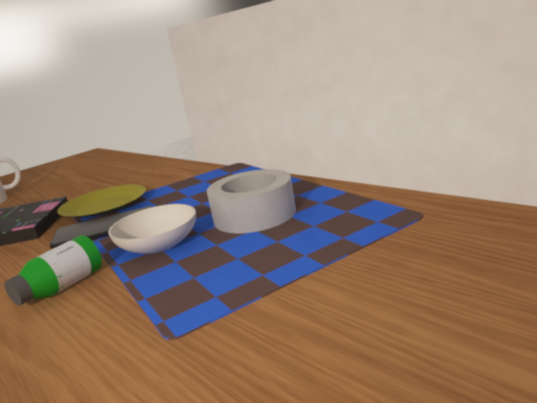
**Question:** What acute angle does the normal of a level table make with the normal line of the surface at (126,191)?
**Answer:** 23°

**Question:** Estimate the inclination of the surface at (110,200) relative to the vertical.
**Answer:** 89°

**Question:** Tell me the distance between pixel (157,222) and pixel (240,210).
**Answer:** 13.3 cm

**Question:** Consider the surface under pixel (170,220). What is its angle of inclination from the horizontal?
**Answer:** 45°

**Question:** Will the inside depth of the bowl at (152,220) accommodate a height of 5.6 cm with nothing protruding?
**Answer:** nope

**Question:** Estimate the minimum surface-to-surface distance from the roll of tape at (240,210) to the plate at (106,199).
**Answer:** 17.5 cm

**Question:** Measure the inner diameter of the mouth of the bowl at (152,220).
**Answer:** 10.7 cm

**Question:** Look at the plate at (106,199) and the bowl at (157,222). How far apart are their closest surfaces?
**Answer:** 11.7 cm

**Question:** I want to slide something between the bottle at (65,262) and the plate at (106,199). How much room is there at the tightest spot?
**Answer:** 16.0 cm

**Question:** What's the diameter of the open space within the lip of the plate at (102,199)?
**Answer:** 14.4 cm

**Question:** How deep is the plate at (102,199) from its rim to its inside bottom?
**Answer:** 1.1 cm

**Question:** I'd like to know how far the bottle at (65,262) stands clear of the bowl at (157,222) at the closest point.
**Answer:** 2.2 cm

